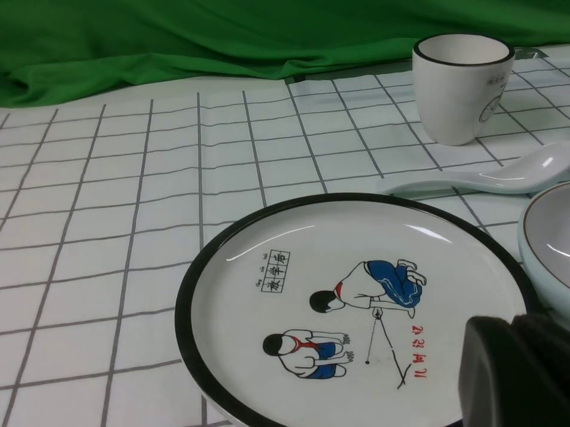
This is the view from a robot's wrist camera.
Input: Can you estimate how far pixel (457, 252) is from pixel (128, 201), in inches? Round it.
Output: Around 10 inches.
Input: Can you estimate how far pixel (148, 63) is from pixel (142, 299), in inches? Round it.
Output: Around 14 inches.
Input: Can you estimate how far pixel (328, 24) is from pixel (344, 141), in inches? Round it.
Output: Around 7 inches.
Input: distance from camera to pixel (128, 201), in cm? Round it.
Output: Around 42 centimeters.
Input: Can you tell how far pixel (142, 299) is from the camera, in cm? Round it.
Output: Around 33 centimeters.
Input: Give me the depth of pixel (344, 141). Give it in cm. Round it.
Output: Around 47 centimeters.
